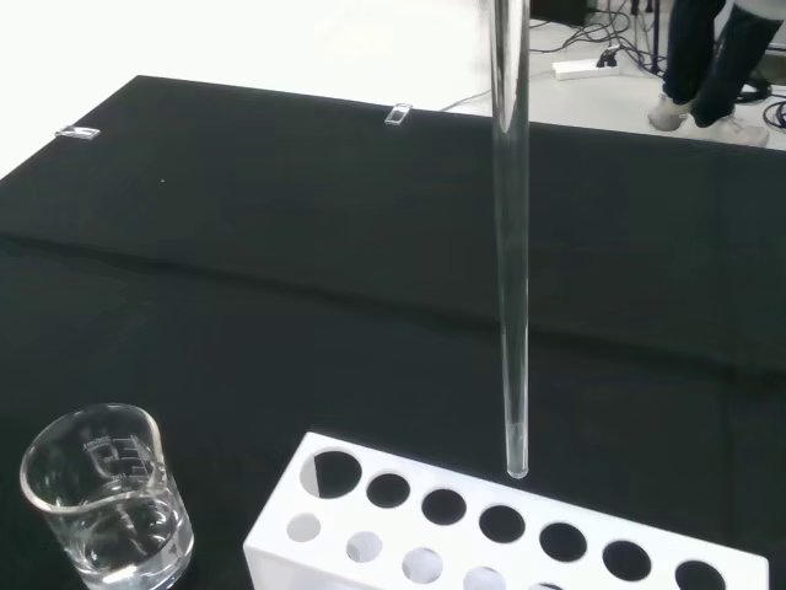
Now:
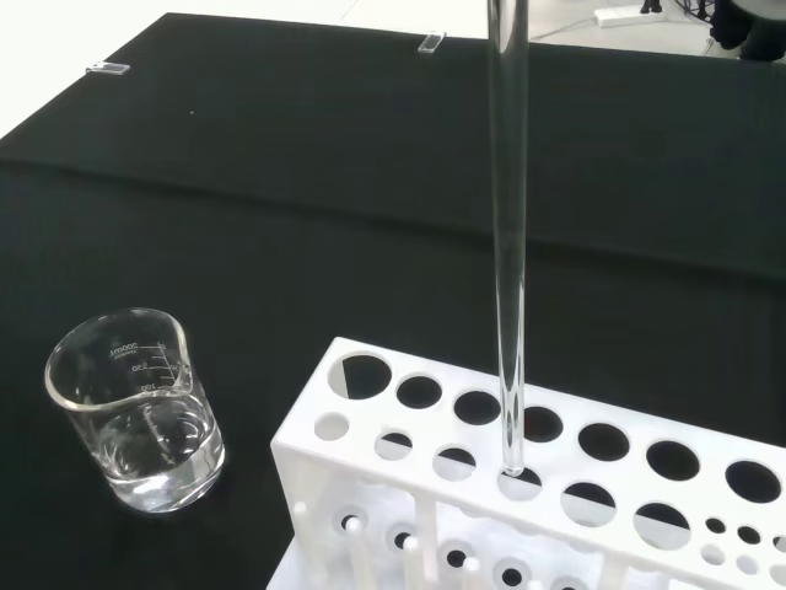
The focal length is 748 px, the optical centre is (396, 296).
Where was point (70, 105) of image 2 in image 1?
[40, 170]
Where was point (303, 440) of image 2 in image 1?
[276, 543]
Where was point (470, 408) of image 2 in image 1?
[438, 507]
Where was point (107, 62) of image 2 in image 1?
[77, 126]
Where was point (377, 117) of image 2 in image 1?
[345, 189]
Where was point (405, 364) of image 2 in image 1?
[376, 461]
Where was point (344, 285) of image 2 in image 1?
[313, 363]
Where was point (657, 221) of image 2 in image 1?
[612, 301]
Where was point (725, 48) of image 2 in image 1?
[676, 104]
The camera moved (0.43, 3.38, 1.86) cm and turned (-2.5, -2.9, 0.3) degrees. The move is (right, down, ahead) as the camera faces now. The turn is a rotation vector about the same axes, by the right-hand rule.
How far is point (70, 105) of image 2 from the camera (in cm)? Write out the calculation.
Match in image 1: (40, 170)
Lens distortion: small
Without the rotation = (40, 170) rotated by (2.5, 2.9, -0.3) degrees = (82, 141)
Disparity in y = 141 - 105 = 36 px
Pixels from centre = 141 - 296 = -155 px
Depth = (focal length * move down - pixels from centre * move ahead) / disparity = (748 * 3.38 - (-155) * 1.86) / 36 = (2528.24 - (-288.3)) / 36 = 2816.54 / 36 = 78.2 cm
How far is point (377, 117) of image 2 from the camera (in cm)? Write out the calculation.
Match in image 1: (345, 189)
Lens distortion: small
Without the rotation = (345, 189) rotated by (2.5, 2.9, -0.3) degrees = (382, 156)
Disparity in y = 156 - 117 = 39 px
Pixels from centre = 156 - 296 = -140 px
Depth = (focal length * move down - pixels from centre * move ahead) / disparity = (748 * 3.38 - (-140) * 1.86) / 39 = (2528.24 - (-260.4)) / 39 = 2788.64 / 39 = 71.5 cm
